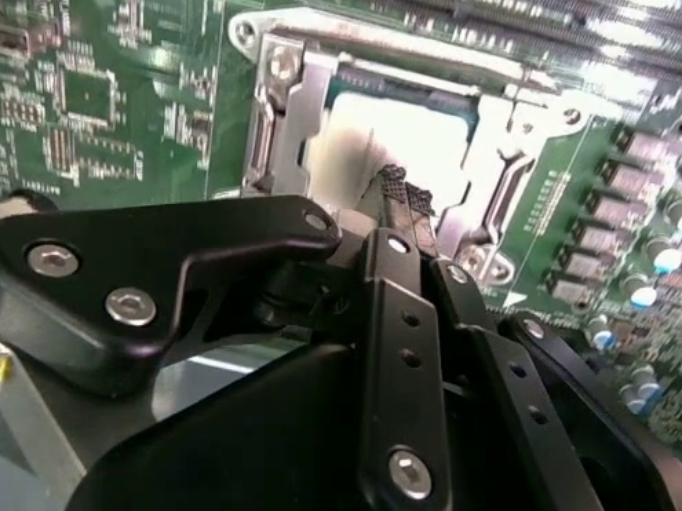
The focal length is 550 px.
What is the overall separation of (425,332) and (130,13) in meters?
0.123

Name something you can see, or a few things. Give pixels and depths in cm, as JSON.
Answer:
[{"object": "cpu", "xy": [372, 138], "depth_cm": 15.4}]

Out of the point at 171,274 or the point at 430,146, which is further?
the point at 430,146

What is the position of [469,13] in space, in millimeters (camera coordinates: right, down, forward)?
(33, -63, 139)

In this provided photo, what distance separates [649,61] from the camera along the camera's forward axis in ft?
0.461

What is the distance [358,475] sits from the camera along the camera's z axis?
61mm

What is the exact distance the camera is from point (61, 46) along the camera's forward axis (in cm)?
15.7

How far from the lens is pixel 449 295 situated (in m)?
0.114

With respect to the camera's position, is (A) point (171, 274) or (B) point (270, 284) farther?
(B) point (270, 284)

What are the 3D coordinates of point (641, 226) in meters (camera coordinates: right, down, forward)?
(0.094, -0.009, 0.169)

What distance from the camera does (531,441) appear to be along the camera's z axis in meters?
0.076

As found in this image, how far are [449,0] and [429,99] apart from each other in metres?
0.025

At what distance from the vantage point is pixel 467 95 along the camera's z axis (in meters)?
0.148

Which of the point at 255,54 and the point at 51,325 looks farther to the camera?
the point at 255,54

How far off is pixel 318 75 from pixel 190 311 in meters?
0.082

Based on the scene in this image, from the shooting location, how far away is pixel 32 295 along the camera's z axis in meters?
0.067

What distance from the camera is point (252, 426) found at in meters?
0.069

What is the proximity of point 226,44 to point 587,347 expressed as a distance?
15.1 cm
